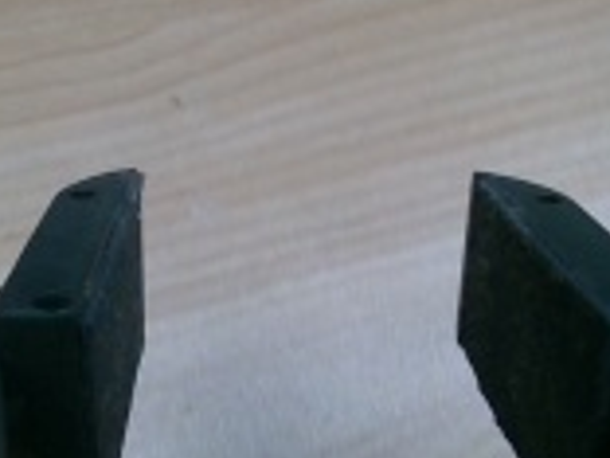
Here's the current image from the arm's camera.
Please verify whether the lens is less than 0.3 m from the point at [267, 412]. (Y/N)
Y

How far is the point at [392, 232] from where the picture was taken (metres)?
0.163 m

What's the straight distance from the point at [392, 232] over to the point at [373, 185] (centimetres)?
1.2 cm

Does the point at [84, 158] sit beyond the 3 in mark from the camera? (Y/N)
Y

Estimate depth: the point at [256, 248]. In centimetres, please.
15.8 cm

